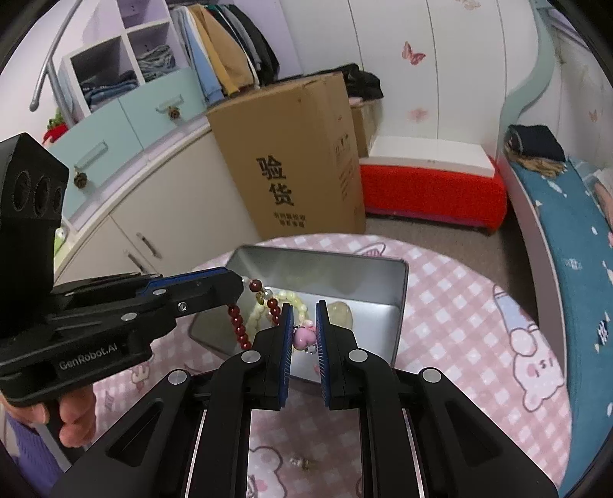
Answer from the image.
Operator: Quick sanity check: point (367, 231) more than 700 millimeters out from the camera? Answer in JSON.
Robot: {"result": true}
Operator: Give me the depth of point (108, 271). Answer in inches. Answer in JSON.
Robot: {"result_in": 21.5}
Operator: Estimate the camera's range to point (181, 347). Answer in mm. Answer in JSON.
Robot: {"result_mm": 228}
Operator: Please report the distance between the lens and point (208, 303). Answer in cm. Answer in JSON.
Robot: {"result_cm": 11.6}
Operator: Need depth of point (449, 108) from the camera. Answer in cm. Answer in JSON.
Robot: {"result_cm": 91.1}
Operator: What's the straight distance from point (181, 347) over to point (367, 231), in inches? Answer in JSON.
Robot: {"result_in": 46.4}
